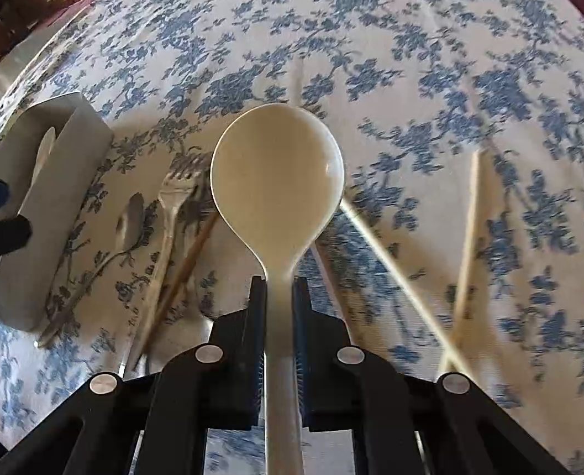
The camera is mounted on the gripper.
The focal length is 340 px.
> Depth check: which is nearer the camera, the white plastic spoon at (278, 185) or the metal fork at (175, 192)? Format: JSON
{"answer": "white plastic spoon"}
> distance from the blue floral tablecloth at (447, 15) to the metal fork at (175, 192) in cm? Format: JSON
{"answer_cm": 31.6}
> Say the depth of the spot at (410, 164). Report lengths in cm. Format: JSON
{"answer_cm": 20.1}
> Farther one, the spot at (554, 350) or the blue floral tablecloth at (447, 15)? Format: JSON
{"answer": "blue floral tablecloth at (447, 15)"}
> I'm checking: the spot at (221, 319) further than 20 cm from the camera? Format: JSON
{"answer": false}
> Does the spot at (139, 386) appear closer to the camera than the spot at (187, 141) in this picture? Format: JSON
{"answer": true}
